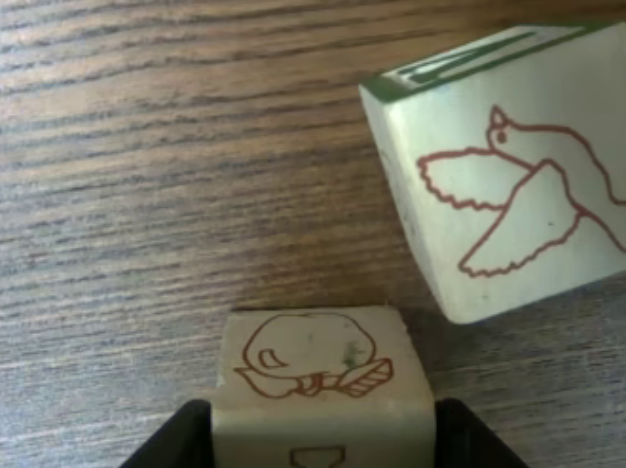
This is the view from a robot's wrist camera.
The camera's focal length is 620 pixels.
1. What depth does the camera see the pale wooden cube at (321, 398) at (cm)? A rough figure will do. Don't use digits.
nine centimetres
2. Which way should you move, and how far in each direction, so you point directly at the pale wooden cube at (321, 398) (cm)? A rough figure will do. Don't use digits.
left zero centimetres and up one centimetre
